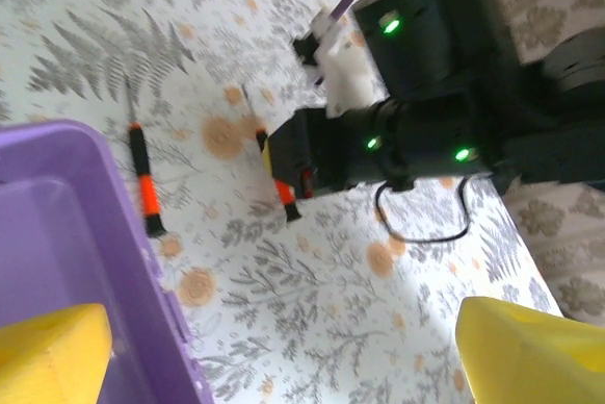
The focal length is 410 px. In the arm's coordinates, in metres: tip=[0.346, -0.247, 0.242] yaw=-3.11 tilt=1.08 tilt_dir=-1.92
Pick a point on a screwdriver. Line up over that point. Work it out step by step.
Screwdriver: at (155, 229)
Spot straight below the gripper: (84, 372)
Error right in the picture ≈ 0.028 m
Error up in the picture ≈ 0.098 m
Picture right, in the arm's axes = (cos(yaw), sin(yaw)) = (cos(-3.11), sin(-3.11)) = (-1.000, -0.032)
Picture up, in the arm's axes = (-sin(yaw), cos(yaw)) = (0.032, -1.000)
Move = error right * picture right + error up * picture up = 0.028 * (-1.000, -0.032) + 0.098 * (0.032, -1.000) = (-0.025, -0.099) m
Goal = tip + move = (0.346, -0.247) + (-0.025, -0.099) = (0.321, -0.346) m
Length of the move = sqrt((-0.025)^2 + (-0.099)^2) = 0.102 m
Lined up already (within 0.02 m)? 0.102 >= 0.02, so no
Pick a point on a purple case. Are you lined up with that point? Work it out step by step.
Purple case: at (42, 234)
Spot straight below the gripper: (84, 372)
Error right in the picture ≈ -0.044 m
Error up in the picture ≈ 0.082 m
Picture right, in the arm's axes = (cos(yaw), sin(yaw)) = (cos(-3.11), sin(-3.11)) = (-1.000, -0.032)
Picture up, in the arm's axes = (-sin(yaw), cos(yaw)) = (0.032, -1.000)
Move = error right * picture right + error up * picture up = -0.044 * (-1.000, -0.032) + 0.082 * (0.032, -1.000) = (0.047, -0.081) m
Goal = tip + move = (0.346, -0.247) + (0.047, -0.081) = (0.393, -0.328) m
Length of the move = sqrt(0.047^2 + (-0.081)^2) = 0.094 m
Lined up (within 0.02 m)? 0.094 >= 0.02, so no
